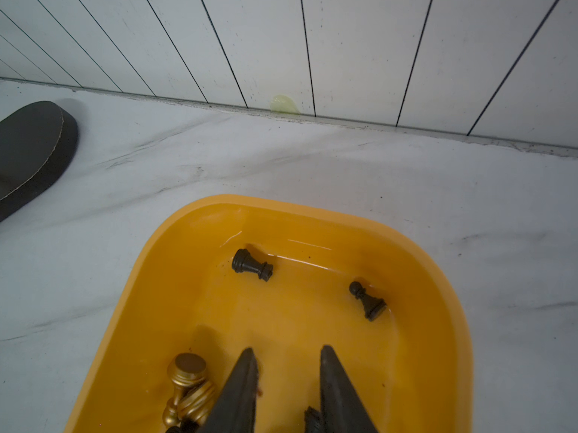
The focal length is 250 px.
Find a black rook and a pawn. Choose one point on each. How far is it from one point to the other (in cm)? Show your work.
Black rook: pixel (251, 264), depth ≈ 18.0 cm
Pawn: pixel (367, 300), depth ≈ 16.3 cm
Gap in the image plane ≈ 8.0 cm
Depth gap = 18.0 − 16.3 = 1.7 cm
Distance = √(gap in the image plane² + depth gap²) = √(8.0² + 1.7²) = 8.2 cm
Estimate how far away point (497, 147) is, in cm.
18.9
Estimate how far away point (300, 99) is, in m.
0.23
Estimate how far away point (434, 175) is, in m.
0.19
